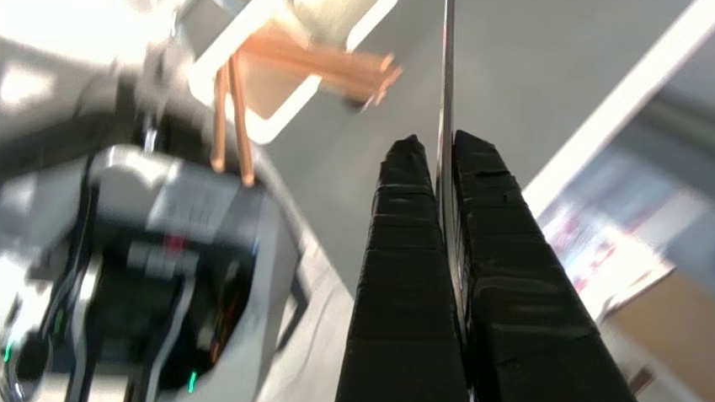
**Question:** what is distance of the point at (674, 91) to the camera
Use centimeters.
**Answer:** 55.1 cm

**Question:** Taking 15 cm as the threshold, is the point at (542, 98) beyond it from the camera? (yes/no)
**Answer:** yes

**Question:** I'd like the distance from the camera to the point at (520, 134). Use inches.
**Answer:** 14.2 in

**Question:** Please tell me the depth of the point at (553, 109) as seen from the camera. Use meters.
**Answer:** 0.352 m

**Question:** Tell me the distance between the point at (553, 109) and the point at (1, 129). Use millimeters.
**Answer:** 811 mm

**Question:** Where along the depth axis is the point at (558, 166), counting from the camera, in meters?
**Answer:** 0.329 m

